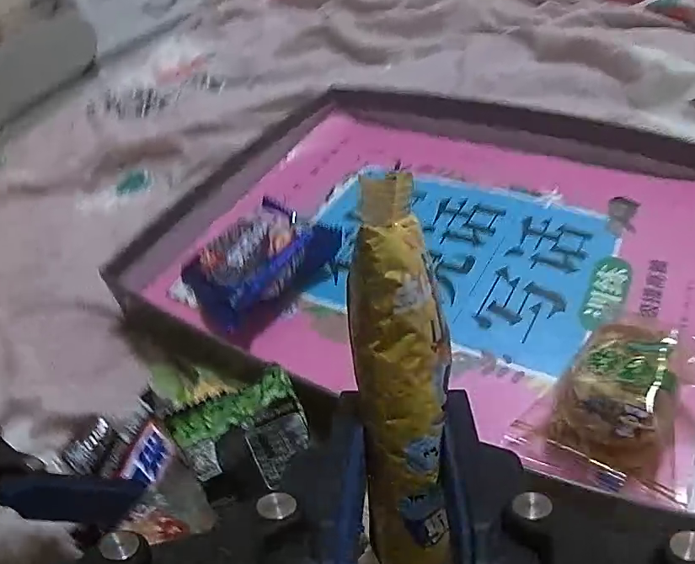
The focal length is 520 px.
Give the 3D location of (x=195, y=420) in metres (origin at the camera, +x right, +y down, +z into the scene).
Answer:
(-0.056, 0.051, 0.180)

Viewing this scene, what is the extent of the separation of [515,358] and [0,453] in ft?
0.683

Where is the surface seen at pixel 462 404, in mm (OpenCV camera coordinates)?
(25, 28, 111)

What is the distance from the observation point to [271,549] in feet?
0.239

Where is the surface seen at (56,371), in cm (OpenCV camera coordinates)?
(-16.1, 4.9, 24.9)

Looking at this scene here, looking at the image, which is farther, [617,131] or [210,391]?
[617,131]

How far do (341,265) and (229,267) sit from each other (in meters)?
0.058

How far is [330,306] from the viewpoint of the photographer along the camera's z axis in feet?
0.816

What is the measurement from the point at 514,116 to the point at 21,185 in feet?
1.426

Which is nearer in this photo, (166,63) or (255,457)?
(255,457)

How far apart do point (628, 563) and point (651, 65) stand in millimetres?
389

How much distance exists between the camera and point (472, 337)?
0.714 feet

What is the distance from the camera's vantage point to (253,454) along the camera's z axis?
0.166m

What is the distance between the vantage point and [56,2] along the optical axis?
1.149m

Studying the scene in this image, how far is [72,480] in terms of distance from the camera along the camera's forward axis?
15.8 centimetres

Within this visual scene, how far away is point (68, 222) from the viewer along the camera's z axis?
1.187 ft

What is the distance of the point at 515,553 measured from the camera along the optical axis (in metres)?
0.069

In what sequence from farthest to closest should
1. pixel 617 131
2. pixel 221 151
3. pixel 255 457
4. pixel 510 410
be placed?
pixel 221 151, pixel 617 131, pixel 510 410, pixel 255 457

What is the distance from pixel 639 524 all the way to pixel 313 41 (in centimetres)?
50.7

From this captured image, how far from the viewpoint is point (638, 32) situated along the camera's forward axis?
0.408 meters

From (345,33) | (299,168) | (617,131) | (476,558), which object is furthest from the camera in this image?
(345,33)

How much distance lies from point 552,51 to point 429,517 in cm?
42.3

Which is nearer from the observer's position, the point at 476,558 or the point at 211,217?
the point at 476,558
